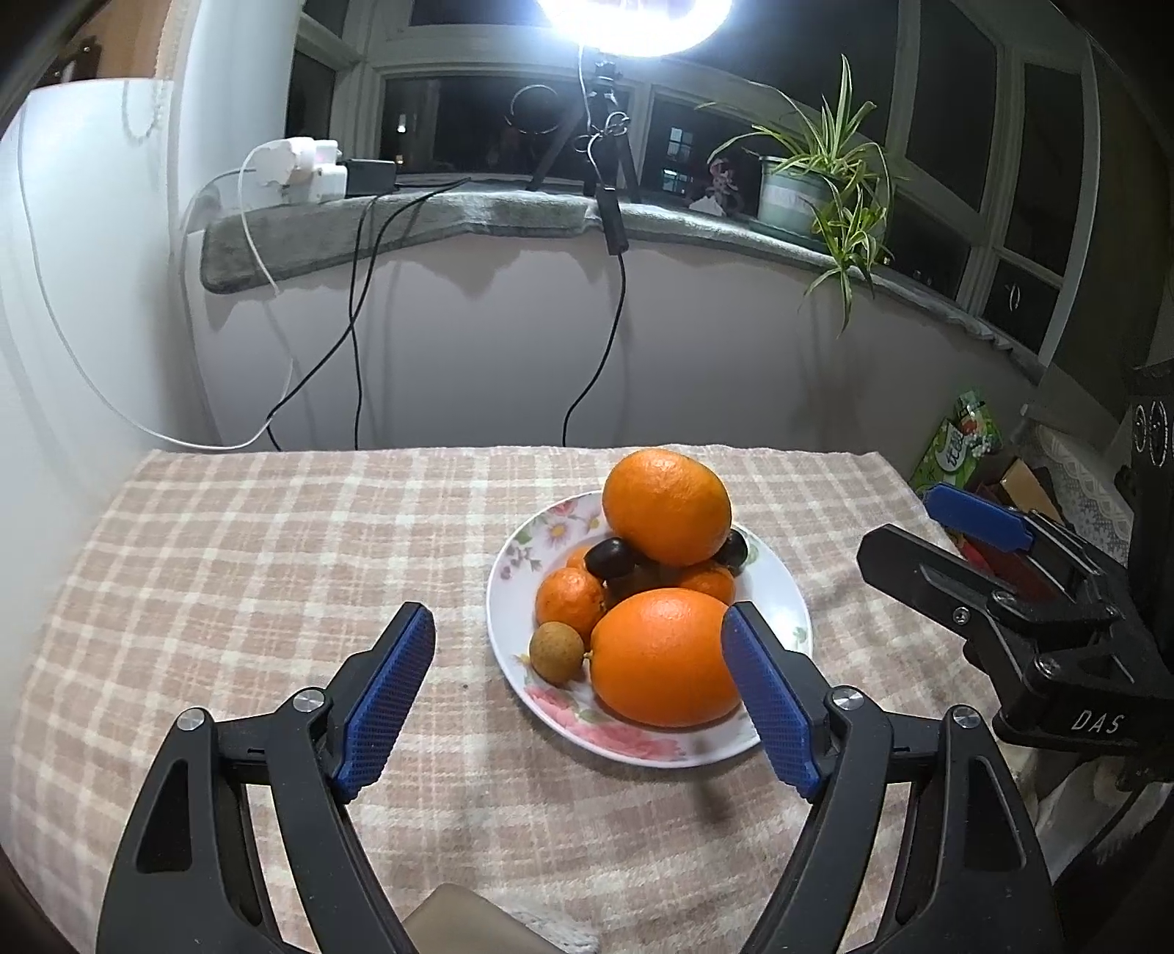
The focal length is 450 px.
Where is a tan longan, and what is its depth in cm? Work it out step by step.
Position in the image: (557, 644)
Opposite edges: (528, 651), (584, 656)
Size in the image = √((584 − 528)² + (656 − 651)²) = 56 px
True size ≈ 2.5 cm
Depth = focal length × true size / size in the image = 450 × 2.5 / 56 = 20.1 cm
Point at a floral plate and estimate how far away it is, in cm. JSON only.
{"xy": [785, 609], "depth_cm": 23.8}
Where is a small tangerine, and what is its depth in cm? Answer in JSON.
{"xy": [569, 601], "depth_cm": 21.3}
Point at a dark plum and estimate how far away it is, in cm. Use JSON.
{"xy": [608, 557], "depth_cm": 22.9}
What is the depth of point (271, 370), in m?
0.421
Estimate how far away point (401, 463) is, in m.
0.336
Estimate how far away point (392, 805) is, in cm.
15.1
